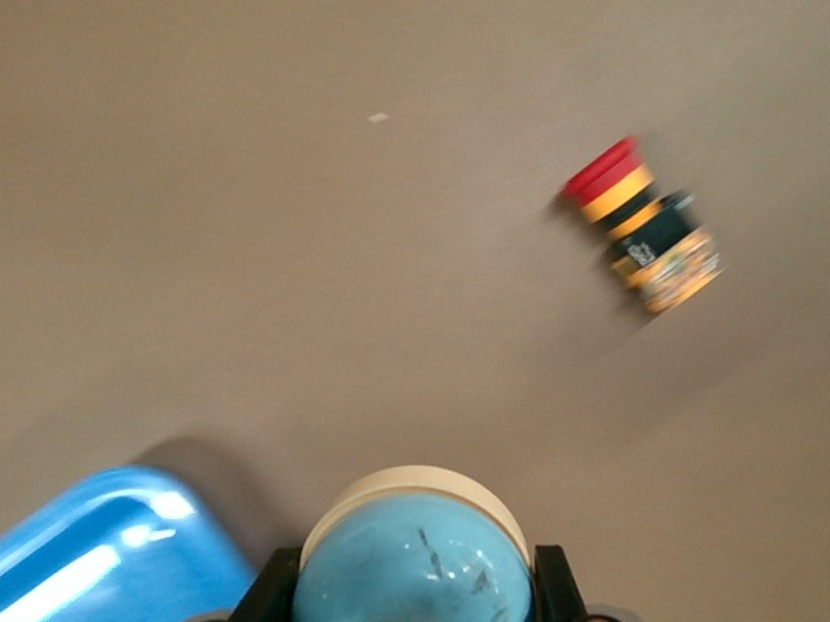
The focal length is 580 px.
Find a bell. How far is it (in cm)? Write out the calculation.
Location: (411, 589)
Edges: (296, 590), (533, 590)
Span in the image = 533 − 296 = 237 px
True span ≈ 5.5 cm
Distance = focal length × true span / span in the image = 580 × 5.5 / 237 = 13.5 cm
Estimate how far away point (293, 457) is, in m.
0.29
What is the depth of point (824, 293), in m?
0.29
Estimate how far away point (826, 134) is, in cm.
29.1
